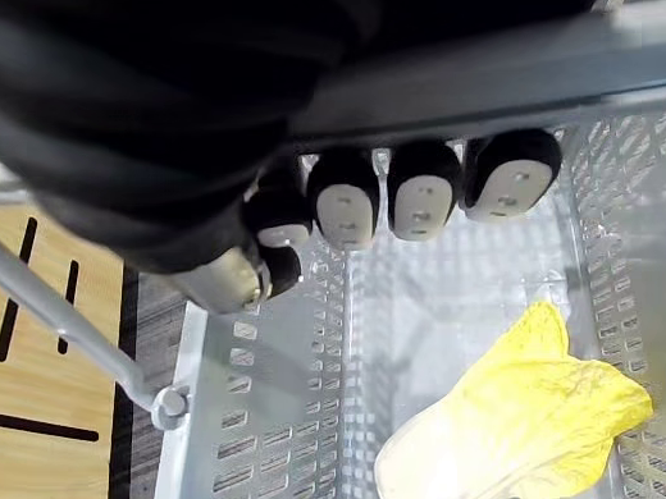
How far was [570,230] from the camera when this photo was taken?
12.57 inches

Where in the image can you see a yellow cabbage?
[509,436]

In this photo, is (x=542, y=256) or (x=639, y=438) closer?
(x=639, y=438)

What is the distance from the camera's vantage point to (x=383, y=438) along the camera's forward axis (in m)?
0.322

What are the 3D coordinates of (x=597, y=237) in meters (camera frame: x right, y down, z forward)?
(0.194, -0.009, 0.278)

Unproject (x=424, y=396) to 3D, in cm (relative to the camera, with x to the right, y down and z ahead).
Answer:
(7.8, 12.4, 32.4)

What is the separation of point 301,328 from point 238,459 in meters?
0.098

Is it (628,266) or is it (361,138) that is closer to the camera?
(361,138)

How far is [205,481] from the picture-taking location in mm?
188

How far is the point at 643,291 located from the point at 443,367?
0.158m

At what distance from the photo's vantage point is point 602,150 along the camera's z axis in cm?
25.7

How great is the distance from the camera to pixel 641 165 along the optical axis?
0.211 metres

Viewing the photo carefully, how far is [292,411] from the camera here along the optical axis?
265mm

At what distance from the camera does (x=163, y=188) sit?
5.8cm

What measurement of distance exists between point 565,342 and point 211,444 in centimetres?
22.7

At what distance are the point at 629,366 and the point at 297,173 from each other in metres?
0.259

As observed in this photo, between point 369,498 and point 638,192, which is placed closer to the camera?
point 638,192

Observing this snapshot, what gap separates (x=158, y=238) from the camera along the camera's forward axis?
68 millimetres
